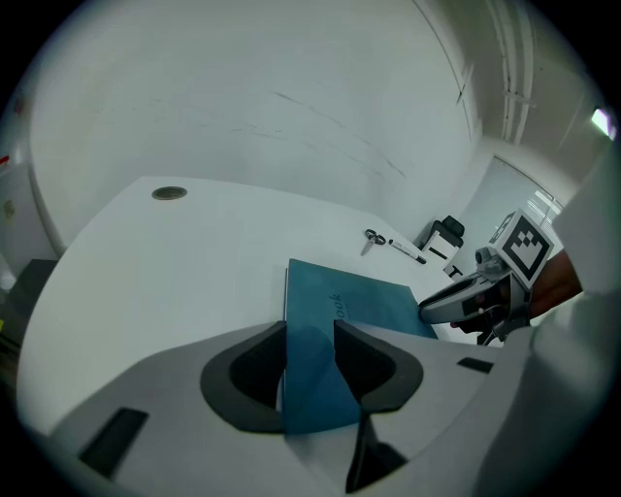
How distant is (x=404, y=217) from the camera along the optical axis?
1.269 metres

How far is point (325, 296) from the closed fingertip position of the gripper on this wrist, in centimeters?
3.6

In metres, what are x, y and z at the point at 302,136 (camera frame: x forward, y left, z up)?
(0.514, 0.028, 0.459)

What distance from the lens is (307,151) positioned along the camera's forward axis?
565mm

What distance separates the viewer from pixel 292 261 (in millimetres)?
163

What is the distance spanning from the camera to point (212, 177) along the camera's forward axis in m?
0.461

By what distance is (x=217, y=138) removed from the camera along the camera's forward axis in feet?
1.280

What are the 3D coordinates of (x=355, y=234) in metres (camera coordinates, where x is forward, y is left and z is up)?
(0.368, -0.120, 0.036)

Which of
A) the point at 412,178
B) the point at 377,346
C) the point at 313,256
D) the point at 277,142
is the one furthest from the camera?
the point at 412,178

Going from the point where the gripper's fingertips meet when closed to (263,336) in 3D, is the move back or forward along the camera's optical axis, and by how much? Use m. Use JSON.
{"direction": "back", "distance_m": 0.024}

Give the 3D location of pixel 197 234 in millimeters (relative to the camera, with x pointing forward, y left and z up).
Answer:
(164, 146, 18)

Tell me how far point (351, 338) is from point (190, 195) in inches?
13.16

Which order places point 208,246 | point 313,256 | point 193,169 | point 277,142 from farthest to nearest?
point 277,142
point 193,169
point 313,256
point 208,246

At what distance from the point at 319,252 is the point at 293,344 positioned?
0.147 meters

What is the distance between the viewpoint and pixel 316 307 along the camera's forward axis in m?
0.134

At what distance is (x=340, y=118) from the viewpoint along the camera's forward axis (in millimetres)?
515

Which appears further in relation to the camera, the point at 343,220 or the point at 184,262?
the point at 343,220

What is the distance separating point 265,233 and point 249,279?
94 millimetres

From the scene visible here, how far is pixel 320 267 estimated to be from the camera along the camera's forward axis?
168 mm

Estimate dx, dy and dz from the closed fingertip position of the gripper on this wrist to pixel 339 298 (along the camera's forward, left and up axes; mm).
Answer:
(38, -23, 1)

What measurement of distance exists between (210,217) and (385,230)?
0.564 meters

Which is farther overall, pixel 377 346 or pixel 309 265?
pixel 309 265

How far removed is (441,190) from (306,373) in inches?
83.89

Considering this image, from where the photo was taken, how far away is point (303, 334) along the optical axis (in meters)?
0.117

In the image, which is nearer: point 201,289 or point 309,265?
point 201,289

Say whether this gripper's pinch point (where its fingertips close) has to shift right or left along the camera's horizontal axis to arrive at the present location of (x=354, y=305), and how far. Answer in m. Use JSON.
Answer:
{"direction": "right", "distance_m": 0.041}

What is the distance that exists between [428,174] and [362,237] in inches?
51.62
